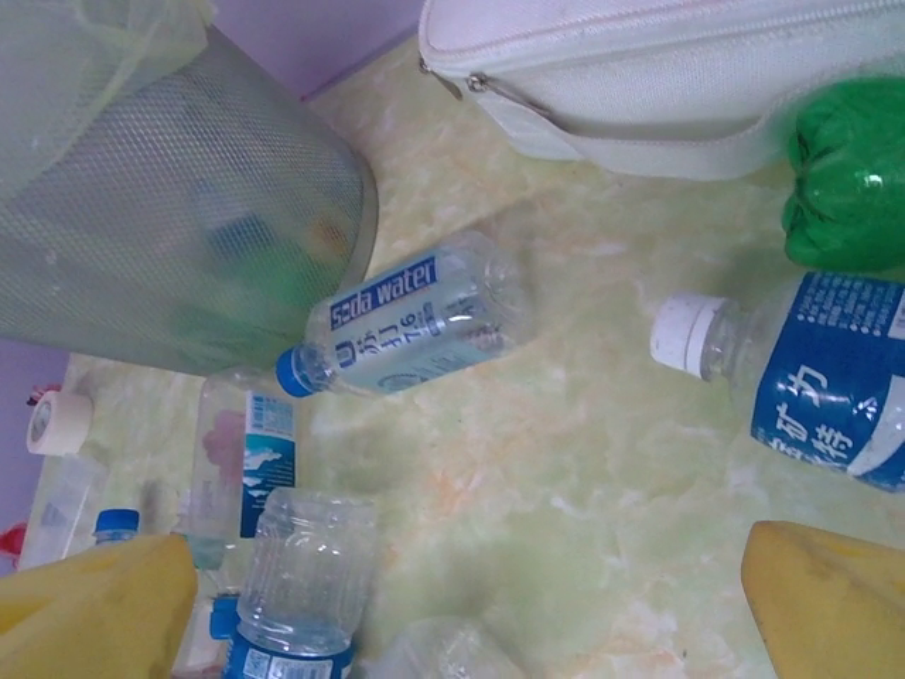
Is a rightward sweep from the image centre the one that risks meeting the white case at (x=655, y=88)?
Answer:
yes
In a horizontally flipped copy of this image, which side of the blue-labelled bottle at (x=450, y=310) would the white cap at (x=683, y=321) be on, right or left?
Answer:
left
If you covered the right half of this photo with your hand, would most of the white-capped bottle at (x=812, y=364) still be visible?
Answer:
no
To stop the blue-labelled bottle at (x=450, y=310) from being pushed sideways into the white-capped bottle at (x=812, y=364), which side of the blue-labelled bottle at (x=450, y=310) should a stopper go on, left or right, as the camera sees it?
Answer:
right
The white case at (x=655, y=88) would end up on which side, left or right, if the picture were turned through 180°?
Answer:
left
